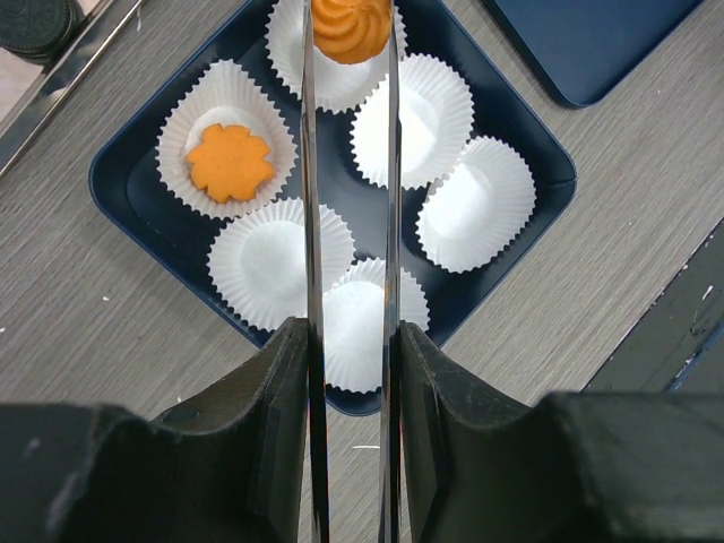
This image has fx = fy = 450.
The image puts the orange swirl cookie at pixel column 353, row 28 at a depth of 0.15 m.
The estimated depth of the white paper cup at pixel column 227, row 98 from the camera is 0.23 m.
A gripper closing on the white paper cup at pixel column 227, row 98 needs an opening of about 0.06 m.
Measured in 3D, the distance from the white paper cup at pixel column 227, row 98 to the orange swirl cookie at pixel column 353, row 28 is 0.11 m.
